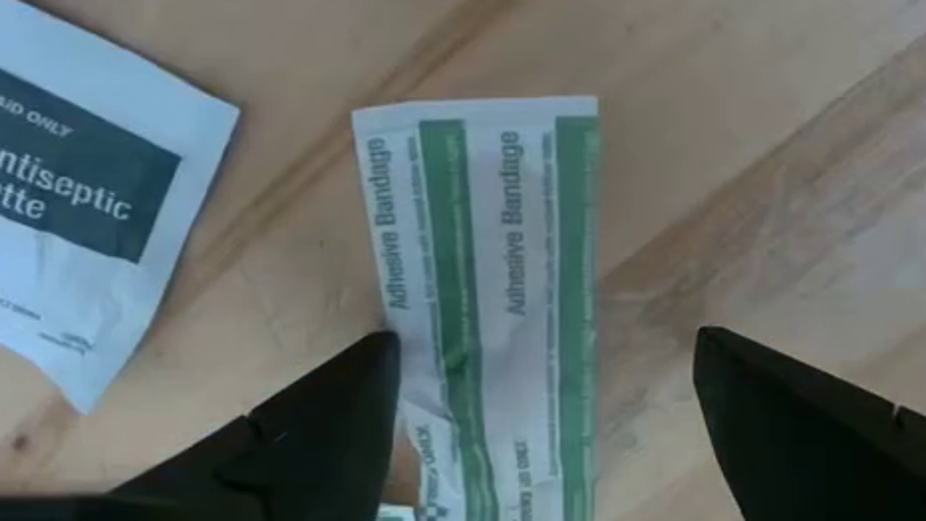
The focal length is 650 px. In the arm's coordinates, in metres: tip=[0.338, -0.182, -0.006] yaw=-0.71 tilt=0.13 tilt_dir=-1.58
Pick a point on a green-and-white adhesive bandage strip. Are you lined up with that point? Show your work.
Green-and-white adhesive bandage strip: at (495, 291)
Spot straight below the gripper: (539, 352)
Offset right in the image ≈ -0.008 m
Offset up in the image ≈ 0.013 m
Image right, in the arm's axes = (cos(yaw), sin(yaw)) = (cos(-0.71), sin(-0.71)) = (0.758, -0.652)
Image up, in the arm's axes = (-sin(yaw), cos(yaw)) = (0.652, 0.758)
Move = offset right × image right + offset up × image up = -0.008 × (0.758, -0.652) + 0.013 × (0.652, 0.758) = (0.002, 0.015) m
New position = tip + move = (0.338, -0.182) + (0.002, 0.015) = (0.340, -0.167) m
Distance to move = √(0.002² + 0.015²) = 0.015 m
Lined up (within 0.02 m)? 0.015 < 0.02, so yes
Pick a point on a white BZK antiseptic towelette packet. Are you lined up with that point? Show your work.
White BZK antiseptic towelette packet: at (10, 173)
Spot straight below the gripper: (539, 352)
Offset right in the image ≈ -0.075 m
Offset up in the image ≈ 0.035 m
Image right, in the arm's axes = (cos(yaw), sin(yaw)) = (cos(-0.71), sin(-0.71)) = (0.758, -0.652)
Image up, in the arm's axes = (-sin(yaw), cos(yaw)) = (0.652, 0.758)
Move = offset right × image right + offset up × image up = -0.075 × (0.758, -0.652) + 0.035 × (0.652, 0.758) = (-0.034, 0.075) m
New position = tip + move = (0.338, -0.182) + (-0.034, 0.075) = (0.304, -0.107) m
Distance to move = √((-0.034)² + 0.075²) = 0.082 m
Lined up (within 0.02 m)? 0.082 ≥ 0.02, so no
